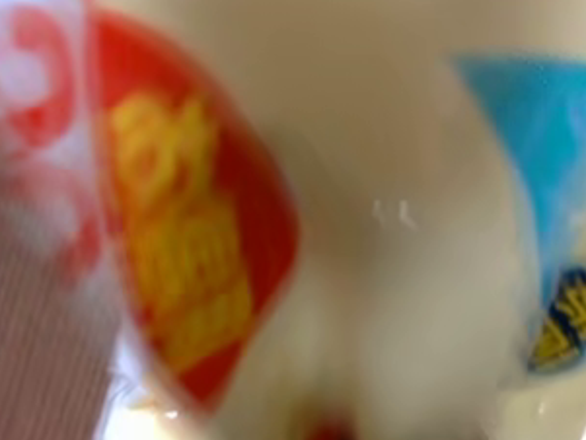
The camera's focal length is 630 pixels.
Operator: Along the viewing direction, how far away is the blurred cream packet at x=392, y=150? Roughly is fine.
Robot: I'd say 0.20 meters.
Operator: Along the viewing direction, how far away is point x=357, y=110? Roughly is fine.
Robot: I'd say 0.20 meters.
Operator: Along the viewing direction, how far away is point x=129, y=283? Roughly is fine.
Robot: I'd say 0.23 meters.
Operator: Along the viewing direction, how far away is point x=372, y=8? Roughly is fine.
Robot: I'd say 0.20 meters.
